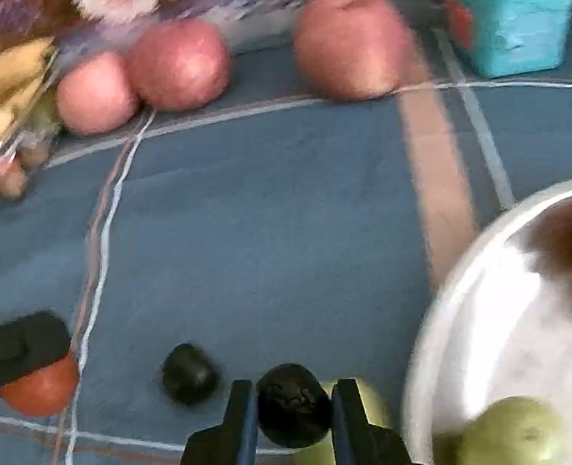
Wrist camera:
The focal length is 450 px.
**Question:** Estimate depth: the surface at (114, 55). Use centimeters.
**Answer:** approx. 32.3 cm

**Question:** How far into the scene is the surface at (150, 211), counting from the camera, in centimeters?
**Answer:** approx. 27.3 cm

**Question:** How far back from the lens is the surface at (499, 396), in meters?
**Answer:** approx. 0.164 m

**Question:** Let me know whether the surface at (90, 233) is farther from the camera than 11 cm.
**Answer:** yep

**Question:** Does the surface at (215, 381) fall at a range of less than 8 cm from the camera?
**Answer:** nope

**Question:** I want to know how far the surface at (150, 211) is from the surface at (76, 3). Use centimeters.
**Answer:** approx. 21.7 cm

